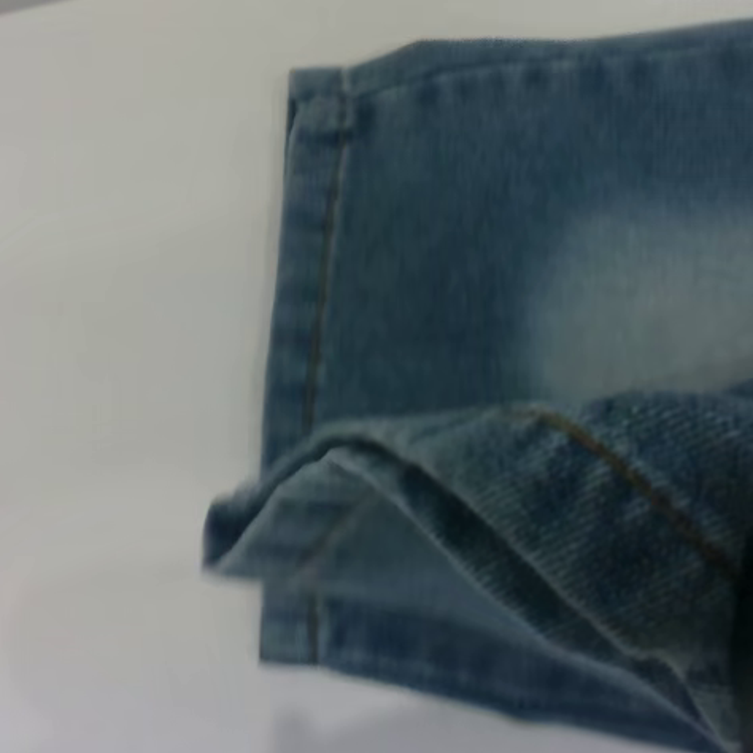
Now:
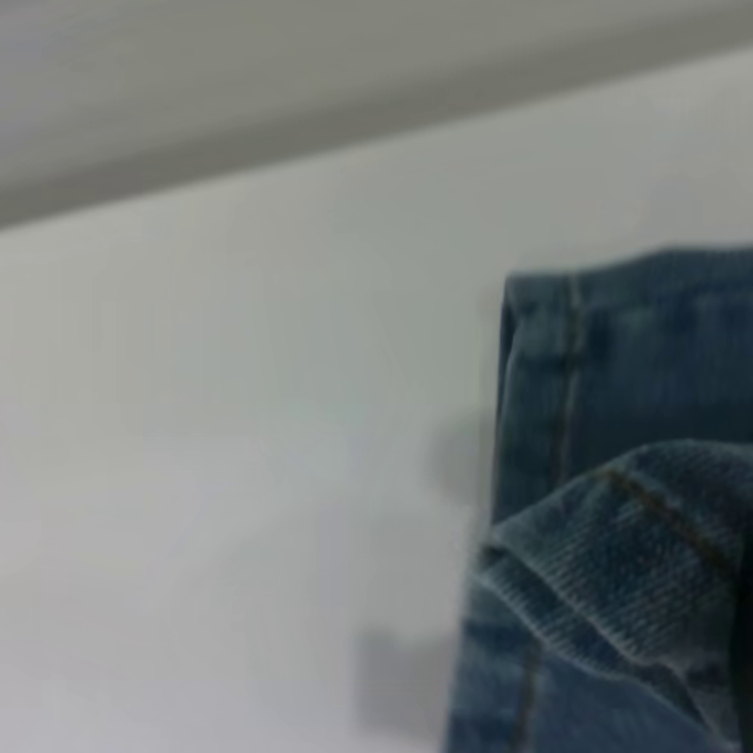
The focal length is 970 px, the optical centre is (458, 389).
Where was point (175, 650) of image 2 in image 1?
[1, 401]
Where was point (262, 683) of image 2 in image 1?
[80, 424]
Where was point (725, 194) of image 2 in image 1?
[467, 37]
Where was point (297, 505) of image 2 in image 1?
[111, 281]
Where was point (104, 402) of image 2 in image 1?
out of view
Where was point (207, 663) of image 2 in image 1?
[30, 410]
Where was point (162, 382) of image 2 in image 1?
out of view
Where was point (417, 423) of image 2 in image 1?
[216, 213]
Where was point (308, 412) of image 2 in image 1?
[121, 207]
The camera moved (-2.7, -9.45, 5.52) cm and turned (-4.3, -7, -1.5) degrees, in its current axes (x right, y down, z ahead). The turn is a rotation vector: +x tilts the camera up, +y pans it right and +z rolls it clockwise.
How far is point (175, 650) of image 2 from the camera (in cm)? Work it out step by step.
In image 1: (1, 401)
Lens distortion: small
Corrected for the turn = (1, 401) rotated by (4.3, 7, 1.5) degrees = (139, 319)
Disparity in y = 319 - 650 = -331 px
Pixels from centre = 319 - 389 = -70 px
Depth = (focal length · move down - pixels from centre · move ahead) / disparity = (970 · (-9.45) - (-70) · 5.52) / (-331) = (-9166.5 - (-386.4)) / (-331) = -8780.1 / (-331) = 26.5 cm
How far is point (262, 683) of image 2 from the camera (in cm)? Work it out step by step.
In image 1: (80, 424)
Lens distortion: small
Corrected for the turn = (80, 424) rotated by (4.3, 7, 1.5) degrees = (211, 343)
Disparity in y = 343 - 683 = -340 px
Pixels from centre = 343 - 389 = -46 px
Depth = (focal length · move down - pixels from centre · move ahead) / disparity = (970 · (-9.45) - (-46) · 5.52) / (-340) = (-9166.5 - (-253.92)) / (-340) = -8912.58 / (-340) = 26.2 cm
